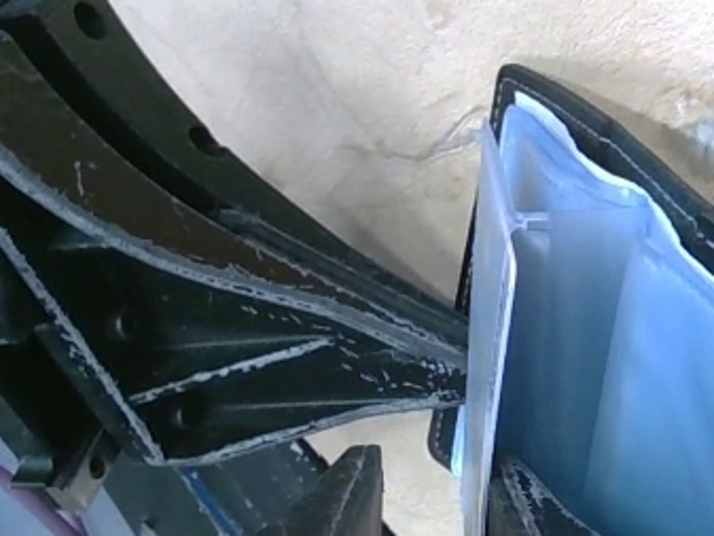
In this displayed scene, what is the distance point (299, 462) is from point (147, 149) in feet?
0.45

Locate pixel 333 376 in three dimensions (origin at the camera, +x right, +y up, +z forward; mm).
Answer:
(-5, -25, 189)

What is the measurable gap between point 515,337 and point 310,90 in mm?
129

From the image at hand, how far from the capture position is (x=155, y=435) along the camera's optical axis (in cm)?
19.4

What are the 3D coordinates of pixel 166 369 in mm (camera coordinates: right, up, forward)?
(-43, -23, 191)

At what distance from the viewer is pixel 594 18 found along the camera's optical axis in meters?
0.17

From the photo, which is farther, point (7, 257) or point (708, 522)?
point (7, 257)

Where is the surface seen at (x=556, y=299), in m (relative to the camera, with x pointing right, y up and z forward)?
(0.036, -0.006, 0.149)

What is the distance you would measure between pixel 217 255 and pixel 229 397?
0.146 feet

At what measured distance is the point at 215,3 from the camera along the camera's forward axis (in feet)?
0.97

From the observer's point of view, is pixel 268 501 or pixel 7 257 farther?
pixel 268 501

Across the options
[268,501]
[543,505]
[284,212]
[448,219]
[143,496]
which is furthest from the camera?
[143,496]

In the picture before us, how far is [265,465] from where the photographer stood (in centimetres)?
29.7

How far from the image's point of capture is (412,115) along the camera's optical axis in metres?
0.22

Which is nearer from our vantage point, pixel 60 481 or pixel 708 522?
pixel 708 522

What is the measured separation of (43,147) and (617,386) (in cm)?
11.2

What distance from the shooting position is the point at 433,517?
22.8cm

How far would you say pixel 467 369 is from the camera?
165mm

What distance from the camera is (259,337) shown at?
186mm

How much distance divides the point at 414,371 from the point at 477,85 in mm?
69

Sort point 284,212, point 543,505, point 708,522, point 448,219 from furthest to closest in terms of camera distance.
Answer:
point 448,219
point 284,212
point 708,522
point 543,505

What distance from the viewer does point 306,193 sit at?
263 millimetres

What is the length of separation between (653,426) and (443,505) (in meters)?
0.09
